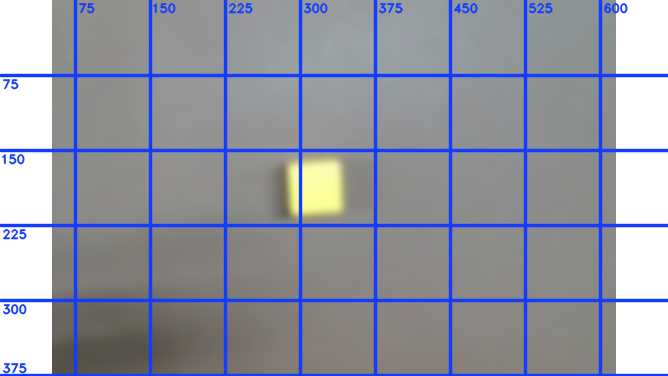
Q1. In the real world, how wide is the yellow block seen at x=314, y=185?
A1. 5.4 cm

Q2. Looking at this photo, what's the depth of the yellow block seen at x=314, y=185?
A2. 59.7 cm

